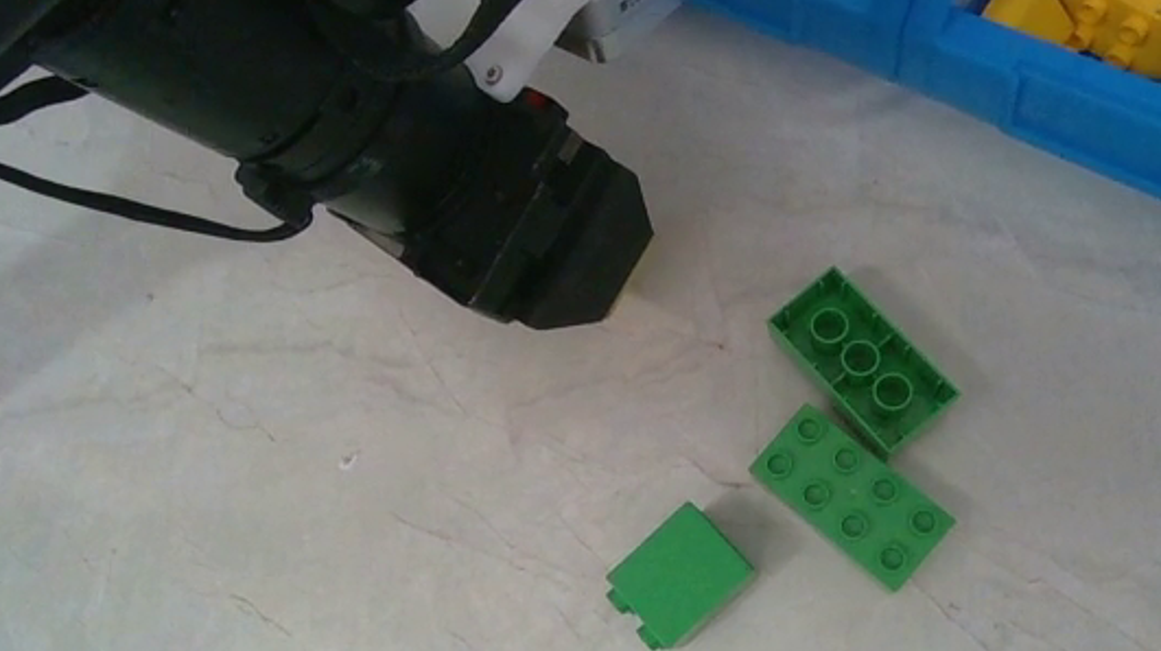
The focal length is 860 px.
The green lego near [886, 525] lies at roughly 28.4 cm from the camera.
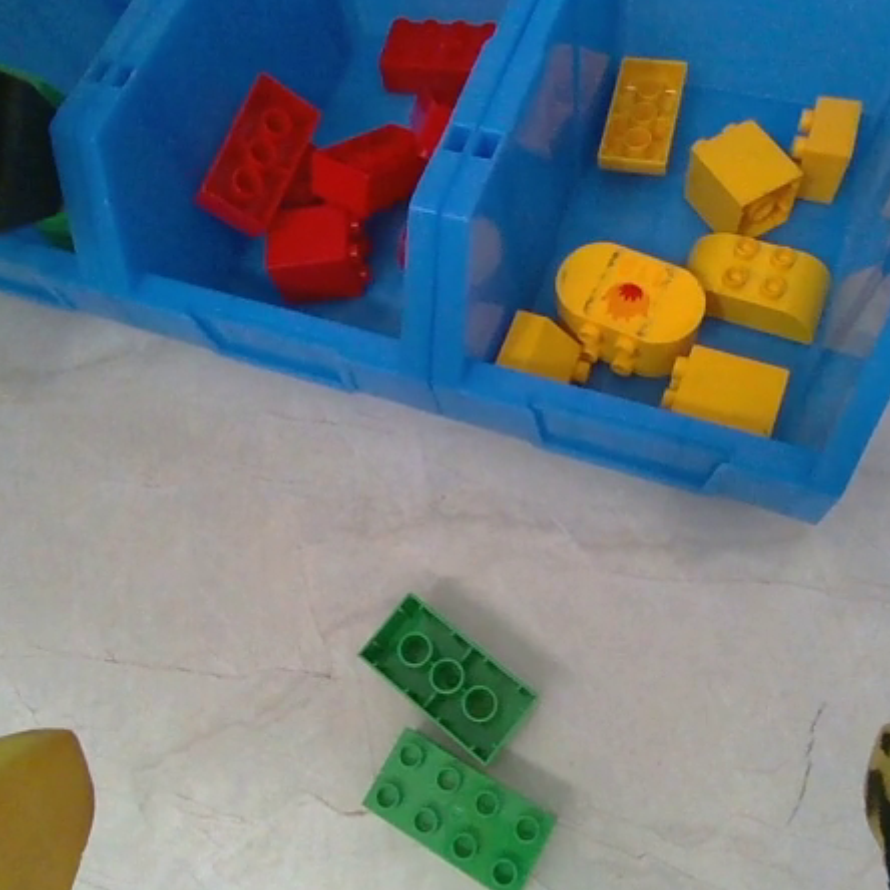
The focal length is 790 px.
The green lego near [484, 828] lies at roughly 27.6 cm from the camera.
